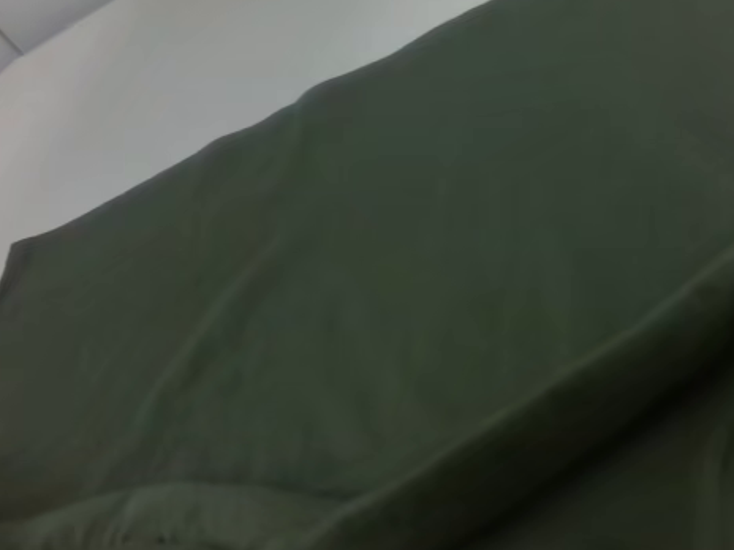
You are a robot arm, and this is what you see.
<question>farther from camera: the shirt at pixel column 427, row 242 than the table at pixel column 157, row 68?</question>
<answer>No.</answer>
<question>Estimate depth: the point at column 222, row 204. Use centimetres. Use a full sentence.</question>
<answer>The point at column 222, row 204 has a depth from the camera of 56.3 centimetres.</answer>
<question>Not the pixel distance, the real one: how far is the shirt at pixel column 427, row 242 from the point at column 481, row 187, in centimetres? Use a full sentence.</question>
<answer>The vector from the shirt at pixel column 427, row 242 to the point at column 481, row 187 has a length of 3.4 centimetres.</answer>
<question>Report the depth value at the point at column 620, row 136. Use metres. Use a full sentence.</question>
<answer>The distance between the lens and the point at column 620, row 136 is 0.386 metres.</answer>
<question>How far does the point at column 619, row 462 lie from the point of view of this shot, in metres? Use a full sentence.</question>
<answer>From the viewpoint of this photo, the point at column 619, row 462 is 0.278 metres away.</answer>
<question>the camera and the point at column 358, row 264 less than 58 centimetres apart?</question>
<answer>Yes.</answer>
